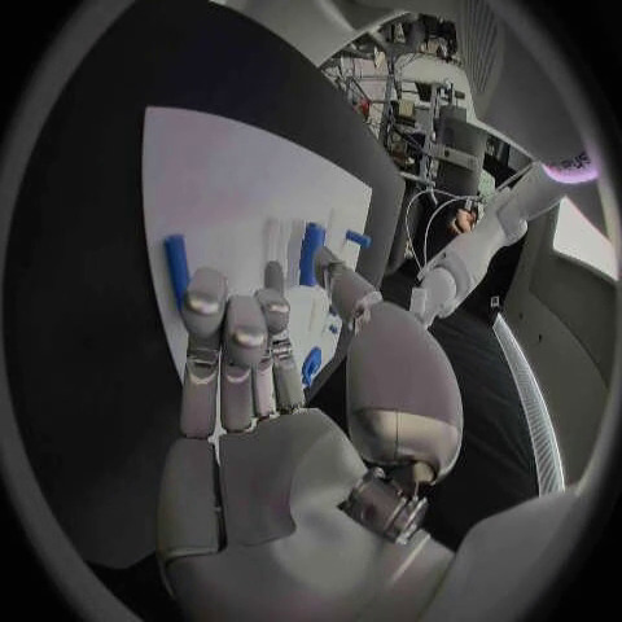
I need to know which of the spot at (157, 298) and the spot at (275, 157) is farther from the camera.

Of the spot at (157, 298) and the spot at (275, 157), the more remote from the camera is the spot at (275, 157).

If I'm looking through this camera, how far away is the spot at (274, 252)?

The spot at (274, 252) appears at a camera distance of 18.7 cm.

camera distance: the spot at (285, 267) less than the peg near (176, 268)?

no

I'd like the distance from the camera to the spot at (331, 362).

The photo places the spot at (331, 362) at a depth of 54.4 cm.

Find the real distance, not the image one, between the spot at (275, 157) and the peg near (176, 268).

The real-world distance between the spot at (275, 157) and the peg near (176, 268) is approximately 12.0 cm.

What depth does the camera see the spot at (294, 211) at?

Relative to the camera, the spot at (294, 211) sits at a depth of 19.0 cm.

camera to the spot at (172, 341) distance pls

Judging by eye, the spot at (172, 341) is 12.4 cm from the camera.

